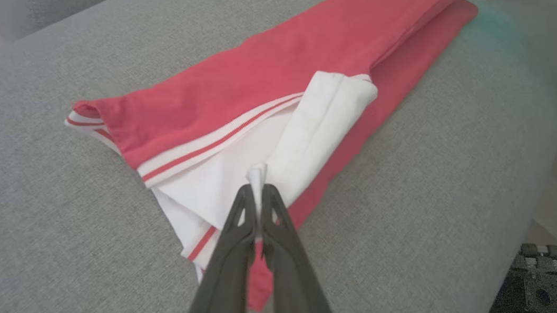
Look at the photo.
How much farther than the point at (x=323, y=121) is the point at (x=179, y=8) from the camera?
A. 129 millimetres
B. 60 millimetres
A
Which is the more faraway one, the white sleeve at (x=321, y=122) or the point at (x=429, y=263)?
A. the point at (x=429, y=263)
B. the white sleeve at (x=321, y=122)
A
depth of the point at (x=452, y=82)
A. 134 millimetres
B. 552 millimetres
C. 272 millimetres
C
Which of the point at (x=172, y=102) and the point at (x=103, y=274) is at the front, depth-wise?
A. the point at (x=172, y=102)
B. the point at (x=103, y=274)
B
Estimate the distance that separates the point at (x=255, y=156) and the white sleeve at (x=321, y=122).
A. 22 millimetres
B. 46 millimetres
B
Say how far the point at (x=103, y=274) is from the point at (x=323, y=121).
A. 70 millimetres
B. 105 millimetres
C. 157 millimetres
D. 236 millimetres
C
